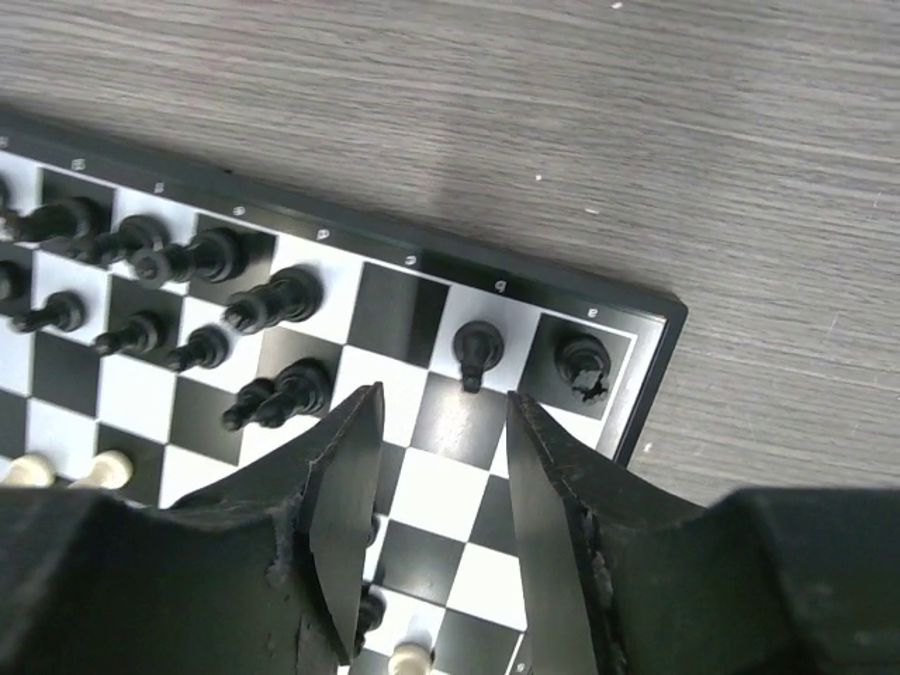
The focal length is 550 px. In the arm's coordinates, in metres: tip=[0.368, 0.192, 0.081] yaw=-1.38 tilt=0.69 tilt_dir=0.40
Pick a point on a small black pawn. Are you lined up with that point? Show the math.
Small black pawn: pixel (63, 310)
Spot straight below the gripper: (456, 378)
Offset right in the picture ≈ -0.151 m
Offset up in the picture ≈ 0.016 m
Picture right, in the arm's axes = (cos(yaw), sin(yaw)) = (cos(-1.38), sin(-1.38)) = (0.190, -0.982)
Picture up, in the arm's axes = (-sin(yaw), cos(yaw)) = (0.982, 0.190)
Move = offset right * picture right + offset up * picture up = -0.151 * (0.190, -0.982) + 0.016 * (0.982, 0.190) = (-0.013, 0.151) m
Target = tip + move = (0.368, 0.192) + (-0.013, 0.151) = (0.355, 0.343) m
Distance to move = sqrt((-0.013)^2 + 0.151^2) = 0.152 m
Lined up (within 0.02 m)? 0.152 >= 0.02, so no
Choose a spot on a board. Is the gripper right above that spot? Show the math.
Board: pixel (401, 281)
Spot straight below the gripper: (456, 378)
Offset right in the picture ≈ -0.022 m
Offset up in the picture ≈ 0.028 m
Picture right, in the arm's axes = (cos(yaw), sin(yaw)) = (cos(-1.38), sin(-1.38)) = (0.190, -0.982)
Picture up, in the arm's axes = (-sin(yaw), cos(yaw)) = (0.982, 0.190)
Move = offset right * picture right + offset up * picture up = -0.022 * (0.190, -0.982) + 0.028 * (0.982, 0.190) = (0.023, 0.027) m
Target = tip + move = (0.368, 0.192) + (0.023, 0.027) = (0.391, 0.219) m
Distance to move = sqrt(0.023^2 + 0.027^2) = 0.035 m
Lined up (within 0.02 m)? 0.035 >= 0.02, so no
